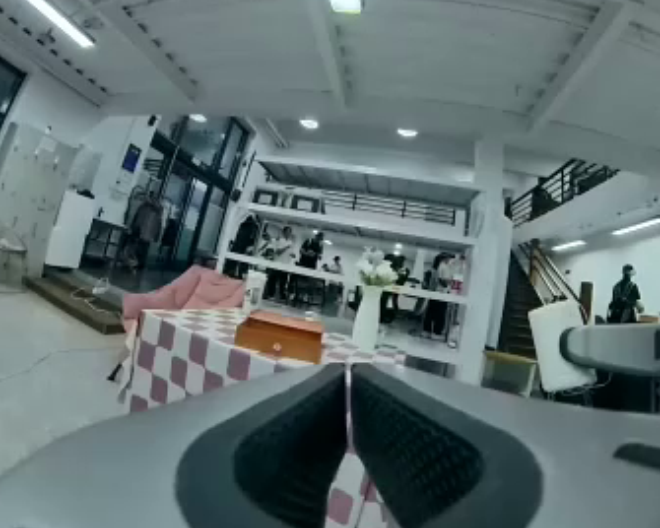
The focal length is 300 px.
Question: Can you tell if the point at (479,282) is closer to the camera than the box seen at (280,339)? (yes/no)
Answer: no

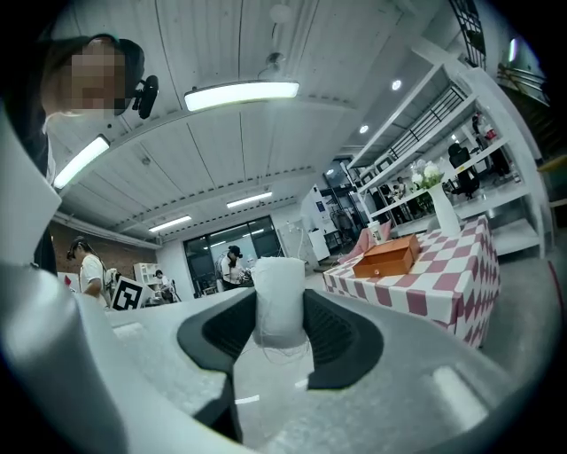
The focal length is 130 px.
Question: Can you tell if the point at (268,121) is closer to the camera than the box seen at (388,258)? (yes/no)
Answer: no

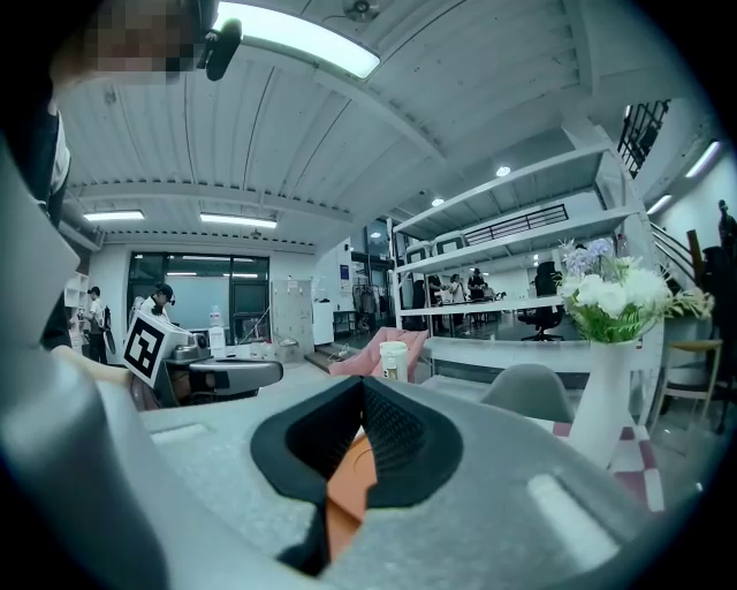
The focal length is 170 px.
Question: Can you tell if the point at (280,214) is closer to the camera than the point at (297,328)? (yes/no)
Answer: yes

